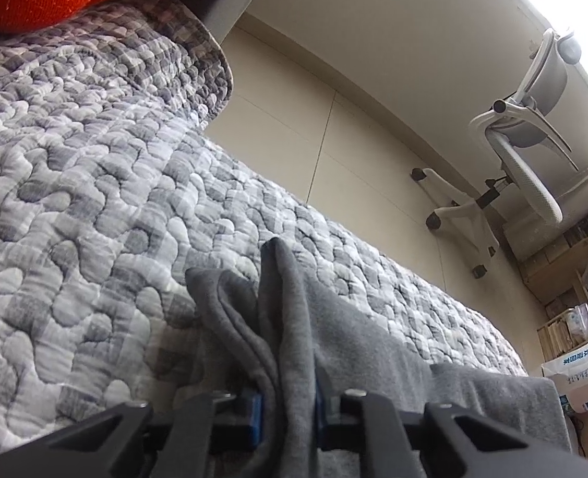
From where the picture was taken, the quilted bedspread at column 30, row 230 is about 6.0 inches away.
From the viewpoint of this photo, the grey garment at column 291, row 335 is 5.3 inches away.
The surface at column 356, row 75 is at a depth of 73.8 inches.
